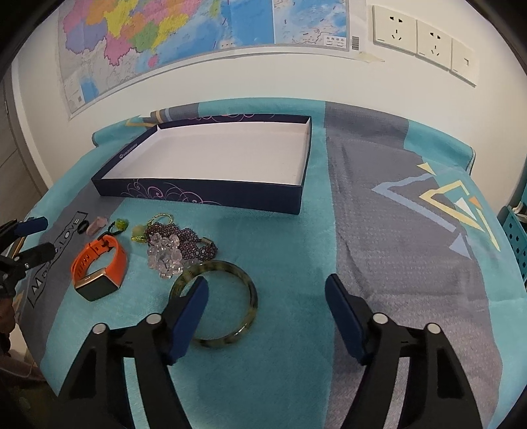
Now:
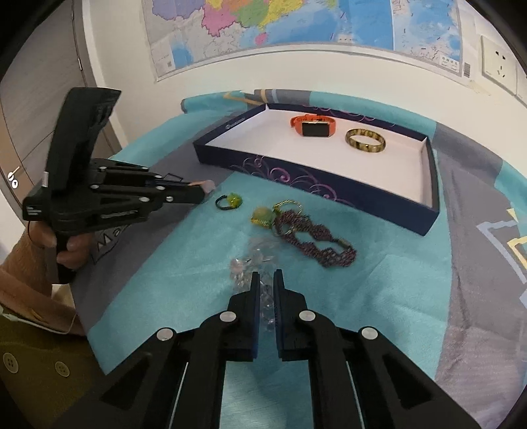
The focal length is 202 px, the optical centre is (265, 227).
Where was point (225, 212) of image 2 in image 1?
[116, 236]
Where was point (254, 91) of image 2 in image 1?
[150, 114]
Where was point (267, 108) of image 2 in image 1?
[158, 129]
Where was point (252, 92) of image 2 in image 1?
[149, 115]
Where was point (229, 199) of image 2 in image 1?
[116, 224]
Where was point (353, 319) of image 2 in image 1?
[216, 311]
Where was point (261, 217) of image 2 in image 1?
[137, 234]
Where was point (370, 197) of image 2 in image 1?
[228, 191]
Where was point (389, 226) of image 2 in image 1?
[256, 214]
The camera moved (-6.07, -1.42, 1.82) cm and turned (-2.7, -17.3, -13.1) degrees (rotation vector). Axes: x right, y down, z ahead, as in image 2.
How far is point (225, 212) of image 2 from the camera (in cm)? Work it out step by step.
Match in image 1: (116, 236)
Lens distortion: too large to triangulate
Depth: about 19.5 cm
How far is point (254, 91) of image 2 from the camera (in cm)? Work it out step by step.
Match in image 1: (150, 114)
Lens distortion: too large to triangulate
Depth: about 39.8 cm
